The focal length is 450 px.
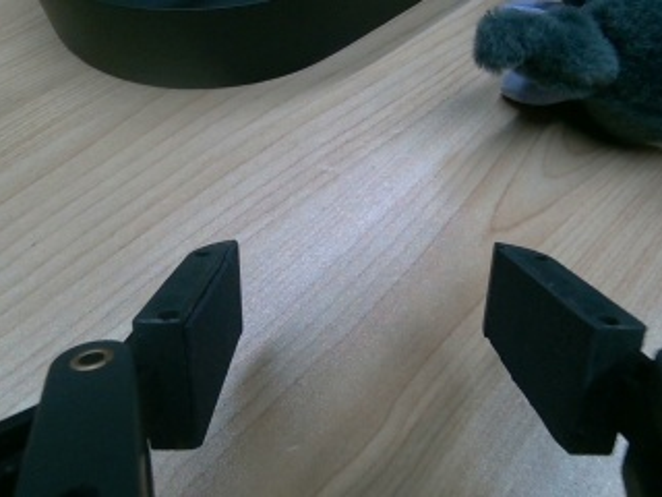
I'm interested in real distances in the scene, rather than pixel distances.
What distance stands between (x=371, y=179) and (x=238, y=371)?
0.073 m

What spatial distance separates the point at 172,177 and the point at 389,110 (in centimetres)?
8.0

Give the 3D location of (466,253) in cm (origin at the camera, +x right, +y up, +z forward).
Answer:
(4.0, -0.1, 13.3)

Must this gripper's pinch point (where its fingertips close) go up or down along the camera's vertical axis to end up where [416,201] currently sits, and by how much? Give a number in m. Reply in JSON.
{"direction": "up", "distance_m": 0.022}

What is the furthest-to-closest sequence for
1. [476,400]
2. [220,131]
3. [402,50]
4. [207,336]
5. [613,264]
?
[402,50], [220,131], [613,264], [476,400], [207,336]

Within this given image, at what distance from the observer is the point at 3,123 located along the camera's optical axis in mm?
157

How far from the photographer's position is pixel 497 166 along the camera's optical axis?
15.0cm

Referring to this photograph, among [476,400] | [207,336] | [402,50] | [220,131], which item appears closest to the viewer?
[207,336]

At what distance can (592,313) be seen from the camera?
6.8 centimetres

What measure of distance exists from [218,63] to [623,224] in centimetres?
14.5

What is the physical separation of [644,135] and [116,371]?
0.158 meters

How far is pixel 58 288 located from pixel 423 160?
118 mm

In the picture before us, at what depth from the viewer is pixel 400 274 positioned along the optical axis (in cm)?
12.8

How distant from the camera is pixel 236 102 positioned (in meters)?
0.164

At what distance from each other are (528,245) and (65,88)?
17.4 cm

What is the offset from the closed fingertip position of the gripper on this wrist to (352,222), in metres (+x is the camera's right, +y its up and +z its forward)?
(0.000, 0.015, 0.024)

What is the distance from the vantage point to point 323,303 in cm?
12.4

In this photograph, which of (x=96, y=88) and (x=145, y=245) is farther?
(x=96, y=88)

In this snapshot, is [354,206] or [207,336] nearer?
[207,336]

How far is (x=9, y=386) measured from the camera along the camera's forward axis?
11.0cm

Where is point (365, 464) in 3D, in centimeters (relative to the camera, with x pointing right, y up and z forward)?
(0.8, -5.0, 10.3)

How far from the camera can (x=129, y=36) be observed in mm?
152

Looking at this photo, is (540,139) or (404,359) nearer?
(404,359)

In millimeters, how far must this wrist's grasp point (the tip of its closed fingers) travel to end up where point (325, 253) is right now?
21

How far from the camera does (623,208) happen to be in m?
0.142

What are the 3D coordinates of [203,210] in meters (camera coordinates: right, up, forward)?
(-0.040, 0.012, 0.139)

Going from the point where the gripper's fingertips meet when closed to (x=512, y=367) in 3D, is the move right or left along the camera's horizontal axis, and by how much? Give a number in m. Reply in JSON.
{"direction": "right", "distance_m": 0.028}
